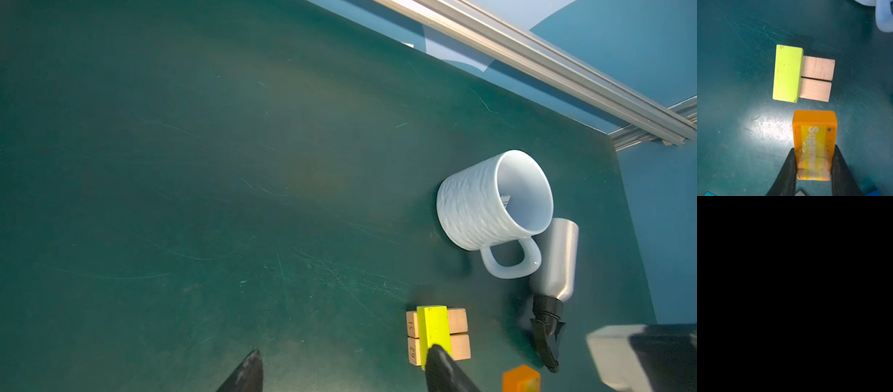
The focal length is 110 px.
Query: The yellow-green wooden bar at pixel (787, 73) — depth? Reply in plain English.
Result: The yellow-green wooden bar at pixel (787, 73) lies at roughly 12.9 cm from the camera.
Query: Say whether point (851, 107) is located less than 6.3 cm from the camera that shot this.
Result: nope
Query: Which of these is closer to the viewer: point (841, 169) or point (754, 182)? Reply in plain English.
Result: Of point (754, 182) and point (841, 169), the one nearer the lens is point (841, 169).
